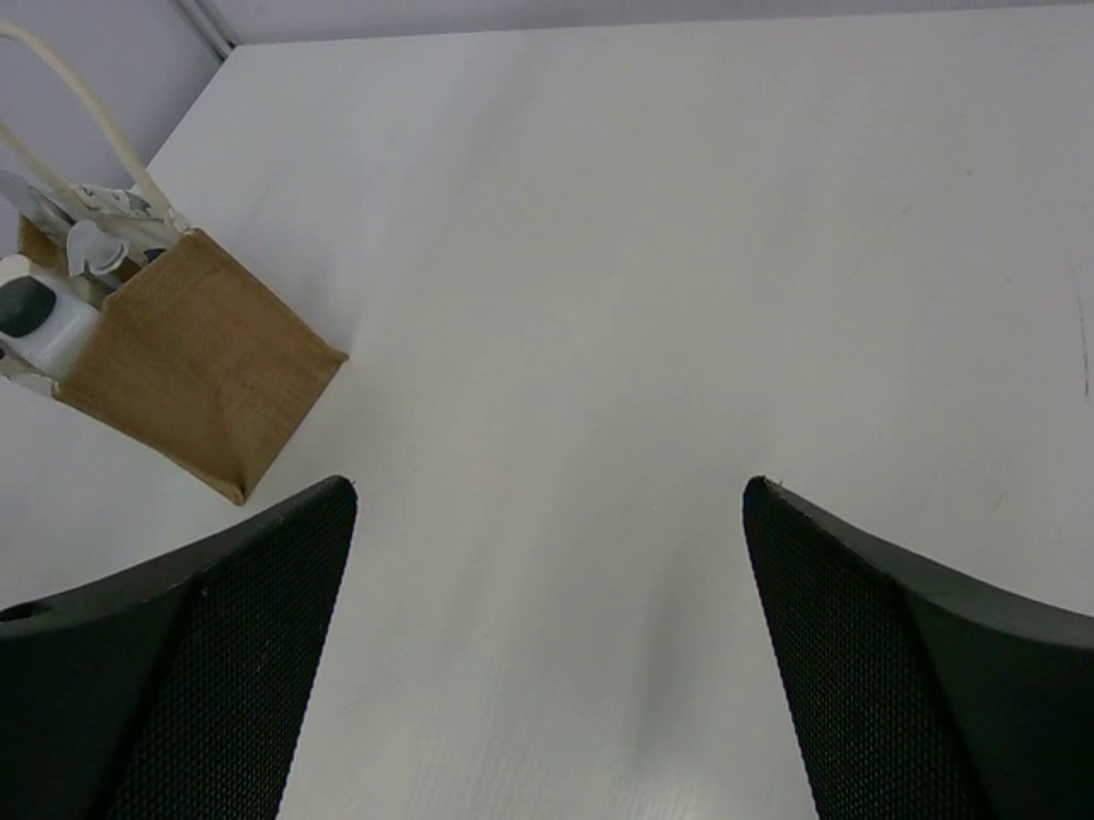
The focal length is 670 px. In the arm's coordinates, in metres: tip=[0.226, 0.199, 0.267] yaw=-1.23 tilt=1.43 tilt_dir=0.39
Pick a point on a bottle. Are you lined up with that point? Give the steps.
Bottle: pixel (47, 325)
Where the gripper would land, going straight down: (700, 674)
Gap right in the image ≈ -0.330 m
Gap up in the image ≈ 0.176 m
Image right, in the arm's axes = (cos(yaw), sin(yaw)) = (cos(-1.23), sin(-1.23)) = (0.334, -0.942)
Image up, in the arm's axes = (-sin(yaw), cos(yaw)) = (0.942, 0.334)
Move = gap right · image right + gap up · image up = -0.330 · (0.334, -0.942) + 0.176 · (0.942, 0.334) = (0.056, 0.370) m
Goal = tip + move = (0.226, 0.199) + (0.056, 0.370) = (0.282, 0.569) m
Distance to move = √(0.056² + 0.370²) = 0.374 m
Lined up (within 0.02 m)? 0.374 ≥ 0.02, so no
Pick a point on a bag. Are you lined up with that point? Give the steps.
Bag: pixel (199, 366)
Where the gripper would land, going straight down: (700, 674)
Gap right in the image ≈ -0.298 m
Gap up in the image ≈ 0.192 m
Image right, in the arm's axes = (cos(yaw), sin(yaw)) = (cos(-1.23), sin(-1.23)) = (0.334, -0.942)
Image up, in the arm's axes = (-sin(yaw), cos(yaw)) = (0.942, 0.334)
Move = gap right · image right + gap up · image up = -0.298 · (0.334, -0.942) + 0.192 · (0.942, 0.334) = (0.081, 0.345) m
Goal = tip + move = (0.226, 0.199) + (0.081, 0.345) = (0.307, 0.544) m
Distance to move = √(0.081² + 0.345²) = 0.354 m
Lined up (within 0.02 m)? 0.354 ≥ 0.02, so no
